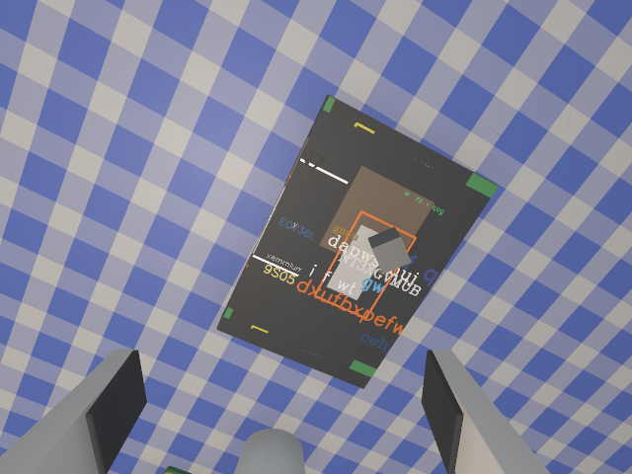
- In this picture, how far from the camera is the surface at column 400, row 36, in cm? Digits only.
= 27.0
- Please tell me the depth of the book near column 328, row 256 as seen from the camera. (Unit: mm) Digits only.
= 301
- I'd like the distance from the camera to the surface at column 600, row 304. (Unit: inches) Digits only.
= 13.5
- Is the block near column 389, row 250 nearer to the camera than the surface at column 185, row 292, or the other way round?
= block near column 389, row 250
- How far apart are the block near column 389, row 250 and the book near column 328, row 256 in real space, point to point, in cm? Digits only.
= 5.0
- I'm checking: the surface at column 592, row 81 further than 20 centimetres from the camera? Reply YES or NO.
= YES.
